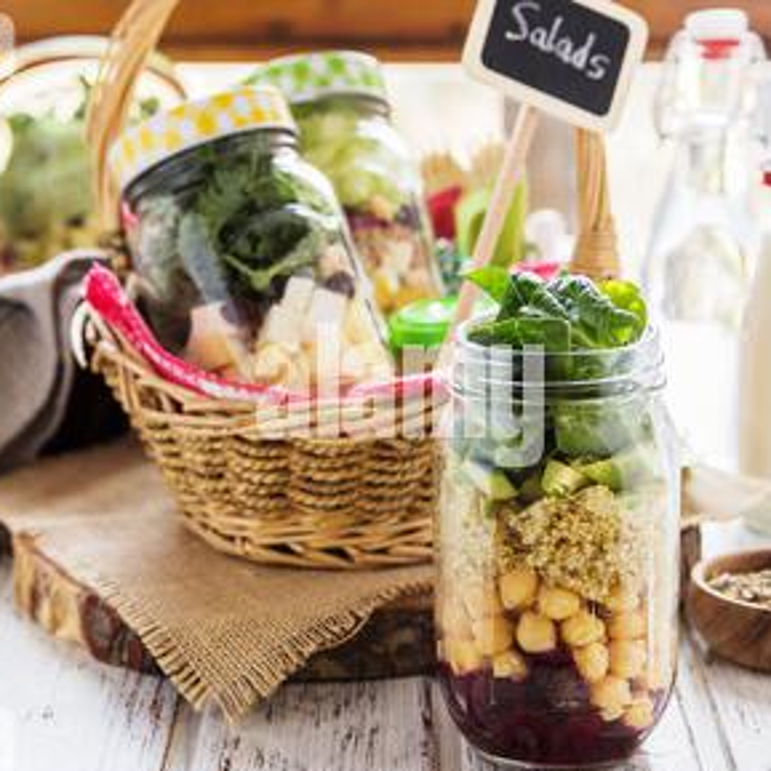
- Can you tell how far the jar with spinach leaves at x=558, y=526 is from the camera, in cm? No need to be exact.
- Roughly 112 centimeters from the viewpoint.
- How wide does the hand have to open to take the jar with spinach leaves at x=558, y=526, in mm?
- About 94 millimeters, judging by the image.
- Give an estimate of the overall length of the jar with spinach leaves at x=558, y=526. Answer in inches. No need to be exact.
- I'd guess 8 inches.
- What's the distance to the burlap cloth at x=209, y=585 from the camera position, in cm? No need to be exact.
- About 128 centimeters from the camera.
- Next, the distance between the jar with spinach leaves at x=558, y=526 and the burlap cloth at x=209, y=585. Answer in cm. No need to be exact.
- I'd say 22 centimeters.
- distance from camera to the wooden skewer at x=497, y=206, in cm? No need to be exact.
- Estimated at 127 centimeters.
